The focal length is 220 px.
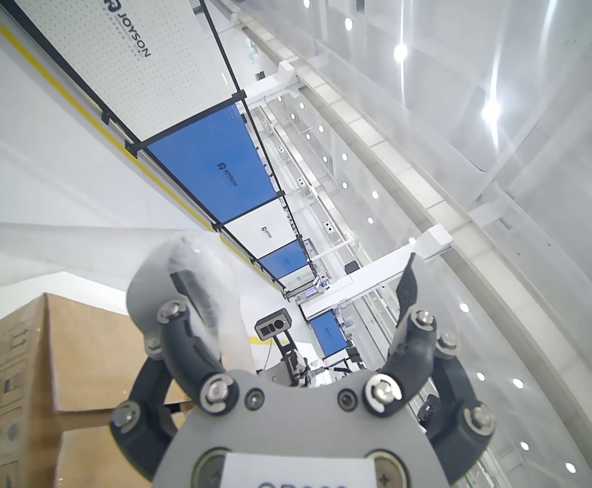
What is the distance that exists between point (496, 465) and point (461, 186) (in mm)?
8191

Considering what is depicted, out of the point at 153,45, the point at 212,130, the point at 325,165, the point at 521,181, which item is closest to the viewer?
the point at 153,45

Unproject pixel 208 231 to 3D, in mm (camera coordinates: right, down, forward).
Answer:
(-1215, -171, 2859)

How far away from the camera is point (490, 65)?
4.260 m

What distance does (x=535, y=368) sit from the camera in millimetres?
5243

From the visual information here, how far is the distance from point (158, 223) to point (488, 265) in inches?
304.86

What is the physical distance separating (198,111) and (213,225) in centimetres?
152.2

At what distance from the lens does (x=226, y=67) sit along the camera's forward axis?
67.87 inches

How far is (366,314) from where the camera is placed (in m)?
8.589

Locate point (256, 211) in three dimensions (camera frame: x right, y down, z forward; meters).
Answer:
(-0.654, -0.474, 3.219)

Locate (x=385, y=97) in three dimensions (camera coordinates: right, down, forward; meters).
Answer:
(2.649, -4.703, 6.880)

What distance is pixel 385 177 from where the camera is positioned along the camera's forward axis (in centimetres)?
811.1

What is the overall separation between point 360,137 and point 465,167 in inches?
140.91

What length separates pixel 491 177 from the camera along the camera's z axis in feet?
18.343

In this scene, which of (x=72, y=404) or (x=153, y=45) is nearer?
(x=72, y=404)

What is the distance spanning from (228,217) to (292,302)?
4.176 m

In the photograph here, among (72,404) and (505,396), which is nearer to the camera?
(72,404)

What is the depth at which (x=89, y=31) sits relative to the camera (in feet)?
4.052

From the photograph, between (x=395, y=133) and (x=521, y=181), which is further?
(x=395, y=133)

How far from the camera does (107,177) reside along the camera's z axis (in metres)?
1.455

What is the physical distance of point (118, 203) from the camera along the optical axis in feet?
4.767

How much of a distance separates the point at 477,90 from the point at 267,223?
5804 mm

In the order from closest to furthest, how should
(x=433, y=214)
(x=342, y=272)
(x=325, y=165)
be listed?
(x=433, y=214) → (x=342, y=272) → (x=325, y=165)
